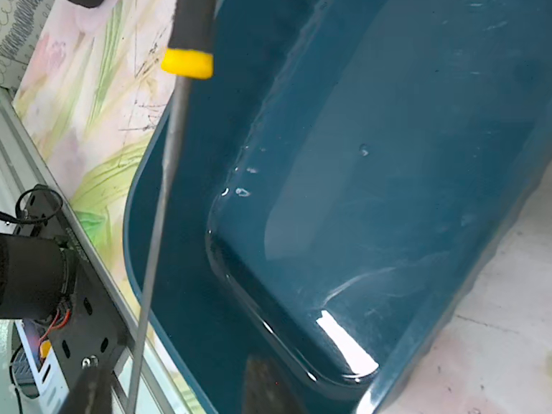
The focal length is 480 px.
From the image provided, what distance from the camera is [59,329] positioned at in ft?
1.304

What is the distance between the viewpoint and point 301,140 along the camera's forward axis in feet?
0.951

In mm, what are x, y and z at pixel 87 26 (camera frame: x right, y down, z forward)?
(-197, -176, 462)

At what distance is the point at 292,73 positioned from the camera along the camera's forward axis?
0.969 ft

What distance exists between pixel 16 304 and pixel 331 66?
290 mm

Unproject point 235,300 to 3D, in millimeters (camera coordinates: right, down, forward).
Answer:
(-26, 50, 300)

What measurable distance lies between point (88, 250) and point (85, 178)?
0.206ft

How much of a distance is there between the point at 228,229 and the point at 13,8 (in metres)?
0.451

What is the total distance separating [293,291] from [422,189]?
85 mm

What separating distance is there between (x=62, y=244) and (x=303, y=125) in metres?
0.246

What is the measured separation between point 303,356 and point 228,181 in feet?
0.336

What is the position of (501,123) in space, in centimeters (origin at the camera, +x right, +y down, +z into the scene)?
(9.5, -3.6, 23.2)

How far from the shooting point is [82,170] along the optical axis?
42.8 centimetres

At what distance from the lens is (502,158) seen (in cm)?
23.2

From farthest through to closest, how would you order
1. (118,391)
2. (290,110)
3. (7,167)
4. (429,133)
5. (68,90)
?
(7,167)
(68,90)
(118,391)
(290,110)
(429,133)

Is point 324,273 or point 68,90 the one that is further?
point 68,90

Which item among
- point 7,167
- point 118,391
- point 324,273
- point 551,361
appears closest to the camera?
point 551,361

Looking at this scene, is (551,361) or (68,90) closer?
(551,361)

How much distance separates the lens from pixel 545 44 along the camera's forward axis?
0.739 ft

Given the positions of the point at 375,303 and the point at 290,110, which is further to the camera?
the point at 290,110

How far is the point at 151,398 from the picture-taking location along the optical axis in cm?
34.0

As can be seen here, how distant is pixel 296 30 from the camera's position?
0.952 feet

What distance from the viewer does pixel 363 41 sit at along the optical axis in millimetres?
273
